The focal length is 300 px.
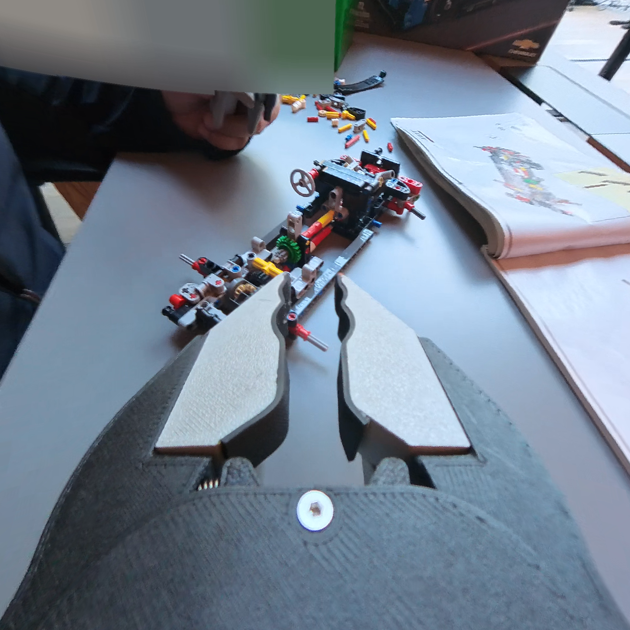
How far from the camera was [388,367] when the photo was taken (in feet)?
0.276

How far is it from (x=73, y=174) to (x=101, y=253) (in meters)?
0.181

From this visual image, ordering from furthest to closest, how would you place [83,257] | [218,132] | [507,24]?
[507,24] → [218,132] → [83,257]

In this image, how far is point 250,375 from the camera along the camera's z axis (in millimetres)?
81

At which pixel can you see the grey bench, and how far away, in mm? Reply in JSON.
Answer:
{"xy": [439, 297], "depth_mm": 233}

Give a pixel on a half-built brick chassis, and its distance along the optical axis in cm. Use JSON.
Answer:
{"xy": [304, 239], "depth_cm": 21.5}

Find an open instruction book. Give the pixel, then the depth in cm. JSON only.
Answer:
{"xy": [534, 189], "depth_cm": 27.9}

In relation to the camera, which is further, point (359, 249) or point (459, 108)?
point (459, 108)

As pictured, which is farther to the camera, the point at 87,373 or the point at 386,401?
the point at 87,373

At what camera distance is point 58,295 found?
224 millimetres

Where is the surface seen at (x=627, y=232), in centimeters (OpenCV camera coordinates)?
(26.1, -7.0, 24.7)

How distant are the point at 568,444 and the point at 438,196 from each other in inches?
9.35

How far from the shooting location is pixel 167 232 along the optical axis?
0.868 ft

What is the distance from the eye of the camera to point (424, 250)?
260 millimetres

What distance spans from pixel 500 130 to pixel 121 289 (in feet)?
1.549

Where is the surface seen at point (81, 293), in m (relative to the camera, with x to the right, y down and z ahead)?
(-0.177, -0.017, 0.226)

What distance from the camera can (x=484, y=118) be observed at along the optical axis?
1.323 ft

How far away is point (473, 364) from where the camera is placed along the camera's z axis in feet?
0.661

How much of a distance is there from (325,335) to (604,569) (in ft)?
0.587

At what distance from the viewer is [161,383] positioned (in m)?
0.078
